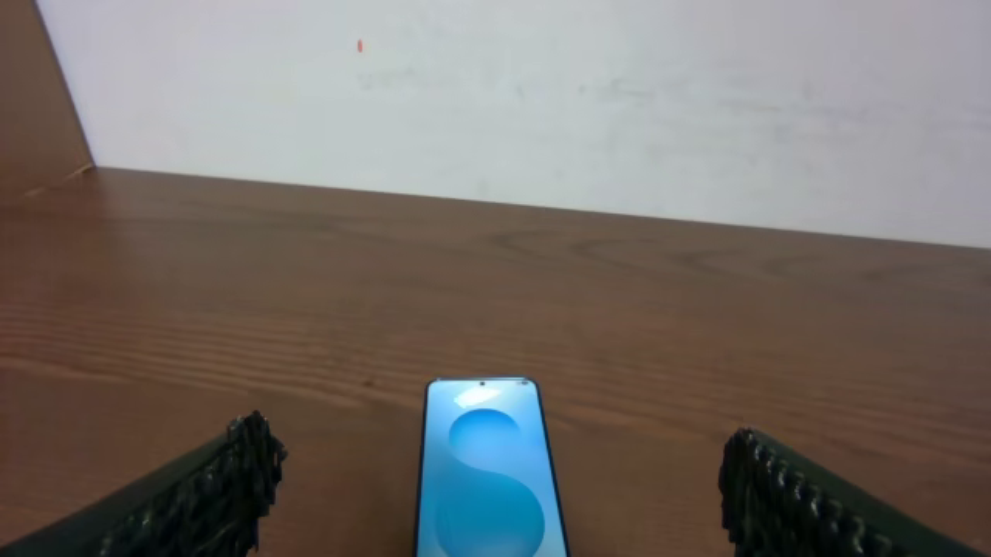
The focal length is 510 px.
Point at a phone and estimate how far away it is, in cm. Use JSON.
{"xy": [486, 500], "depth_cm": 26.2}
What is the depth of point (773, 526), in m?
0.082
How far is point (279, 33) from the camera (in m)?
0.536
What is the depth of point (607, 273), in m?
0.492
